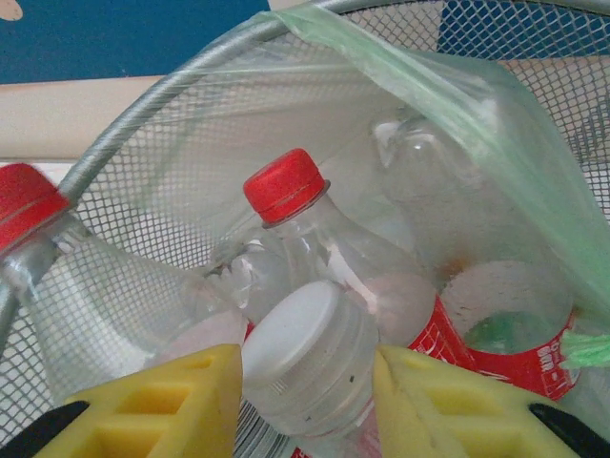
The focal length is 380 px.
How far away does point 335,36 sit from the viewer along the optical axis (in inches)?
5.30

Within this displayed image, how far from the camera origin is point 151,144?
0.142 meters

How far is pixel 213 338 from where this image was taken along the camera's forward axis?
0.159 meters

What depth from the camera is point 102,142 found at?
13.2 centimetres

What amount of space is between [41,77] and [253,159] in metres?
0.352

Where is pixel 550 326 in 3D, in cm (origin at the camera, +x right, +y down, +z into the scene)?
(11.2, 4.4, 16.8)

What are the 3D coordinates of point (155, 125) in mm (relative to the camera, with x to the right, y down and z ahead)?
(-56, -39, 141)

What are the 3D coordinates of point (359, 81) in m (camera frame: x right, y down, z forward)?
(0.023, -0.061, 0.155)

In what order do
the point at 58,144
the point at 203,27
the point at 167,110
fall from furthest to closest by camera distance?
the point at 58,144, the point at 203,27, the point at 167,110

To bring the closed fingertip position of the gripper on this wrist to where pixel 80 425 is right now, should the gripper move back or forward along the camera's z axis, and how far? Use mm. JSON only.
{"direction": "back", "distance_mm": 36}

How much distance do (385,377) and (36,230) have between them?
4.03 inches

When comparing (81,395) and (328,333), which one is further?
(328,333)

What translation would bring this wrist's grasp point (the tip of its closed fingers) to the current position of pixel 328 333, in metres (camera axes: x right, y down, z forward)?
(0.006, -0.003, 0.016)

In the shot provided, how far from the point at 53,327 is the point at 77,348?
1.1cm

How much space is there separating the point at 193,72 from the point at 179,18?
200mm

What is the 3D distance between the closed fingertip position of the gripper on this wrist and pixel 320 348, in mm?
15

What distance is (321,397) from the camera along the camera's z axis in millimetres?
108

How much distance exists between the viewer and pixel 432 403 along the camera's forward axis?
6.5 cm

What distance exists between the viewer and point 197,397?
0.066m

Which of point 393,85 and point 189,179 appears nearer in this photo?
point 393,85

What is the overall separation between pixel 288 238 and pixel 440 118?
0.069 m

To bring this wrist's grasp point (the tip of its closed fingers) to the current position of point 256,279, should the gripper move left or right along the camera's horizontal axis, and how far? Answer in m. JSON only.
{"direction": "left", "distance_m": 0.023}

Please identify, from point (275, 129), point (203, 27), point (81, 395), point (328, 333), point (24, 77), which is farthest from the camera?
point (24, 77)

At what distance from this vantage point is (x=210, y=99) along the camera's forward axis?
14.5 cm

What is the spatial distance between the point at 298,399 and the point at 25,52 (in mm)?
419

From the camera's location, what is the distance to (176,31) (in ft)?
1.006

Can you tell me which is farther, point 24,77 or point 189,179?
point 24,77
